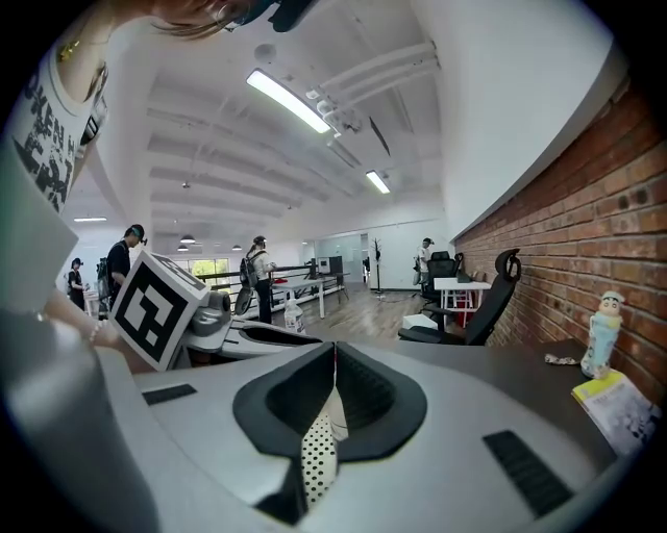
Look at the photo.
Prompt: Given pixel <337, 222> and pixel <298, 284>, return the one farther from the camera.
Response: pixel <337, 222>

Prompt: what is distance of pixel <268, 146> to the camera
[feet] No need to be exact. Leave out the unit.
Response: 8

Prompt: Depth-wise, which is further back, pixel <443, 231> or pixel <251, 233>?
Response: pixel <251, 233>

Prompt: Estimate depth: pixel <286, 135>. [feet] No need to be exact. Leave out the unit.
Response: 8

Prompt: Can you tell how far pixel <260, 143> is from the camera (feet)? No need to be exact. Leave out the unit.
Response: 8

